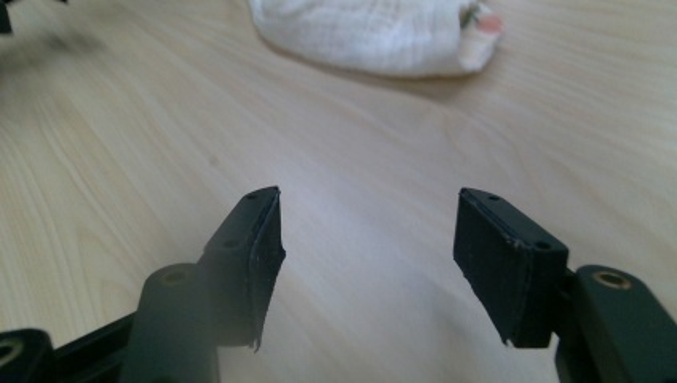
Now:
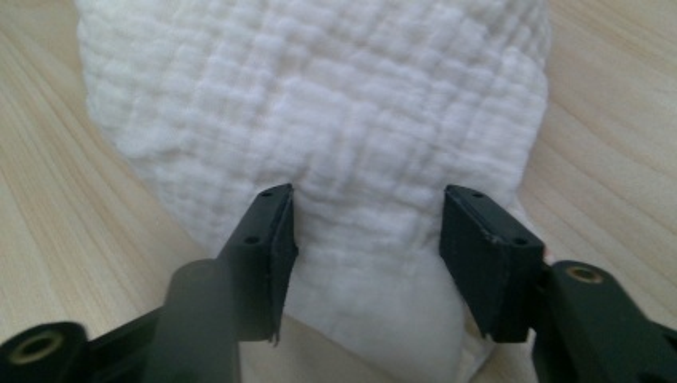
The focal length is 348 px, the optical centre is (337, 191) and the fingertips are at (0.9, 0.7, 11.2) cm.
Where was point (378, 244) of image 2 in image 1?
[418, 14]
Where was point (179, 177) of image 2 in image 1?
[314, 18]
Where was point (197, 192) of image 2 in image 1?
[323, 20]
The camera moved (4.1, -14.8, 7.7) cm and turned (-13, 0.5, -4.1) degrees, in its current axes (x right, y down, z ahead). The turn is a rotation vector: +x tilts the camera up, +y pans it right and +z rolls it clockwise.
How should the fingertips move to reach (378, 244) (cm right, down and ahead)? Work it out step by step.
In image 1: (418, 14)
Lens distortion: small
Without the rotation = (418, 14) rotated by (13, -0.5, 4.1) degrees = (445, -92)
Parallax in y = -92 − 244 = -336 px
Pixels from centre = -92 − 191 = -283 px
Depth = (focal length × move down − pixels from centre × move ahead) ÷ parallax = (348 × (-14.8) − (-283) × 7.7) ÷ (-336) = (-5150.4 − (-2179.1)) ÷ (-336) = -2971.3 ÷ (-336) = 8.8 cm
Right of the camera = (x − centre x) × depth ÷ focal length = (378 − 337) × 8.8 ÷ 348 = 1.0 cm
Down from the camera = (y − centre y) × depth ÷ focal length = (244 − 191) × 8.8 ÷ 348 = 1.3 cm
Offset = (right, down, depth) − fingertips = (1.0, 1.3, 8.8) − (0.9, 0.7, 11.2) = (0.1, 0.6, -2.4) cm
Would closing now pinch that exact spot? yes
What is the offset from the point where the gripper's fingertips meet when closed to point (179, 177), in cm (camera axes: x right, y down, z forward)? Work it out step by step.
In image 1: (314, 18)
Lens distortion: small
Without the rotation = (314, 18) rotated by (13, -0.5, 4.1) degrees = (325, -97)
Parallax in y = -97 − 177 = -274 px
Pixels from centre = -97 − 191 = -288 px
Depth = (focal length × move down − pixels from centre × move ahead) ÷ parallax = (348 × (-14.8) − (-288) × 7.7) ÷ (-274) = (-5150.4 − (-2217.6)) ÷ (-274) = -2932.8 ÷ (-274) = 10.7 cm
Right of the camera = (x − centre x) × depth ÷ focal length = (179 − 337) × 10.7 ÷ 348 = -4.9 cm
Down from the camera = (y − centre y) × depth ÷ focal length = (177 − 191) × 10.7 ÷ 348 = -0.4 cm
Offset = (right, down, depth) − fingertips = (-4.9, -0.4, 10.7) − (0.9, 0.7, 11.2) = (-5.8, -1.1, -0.5) cm
Would closing now pinch that exact spot? no
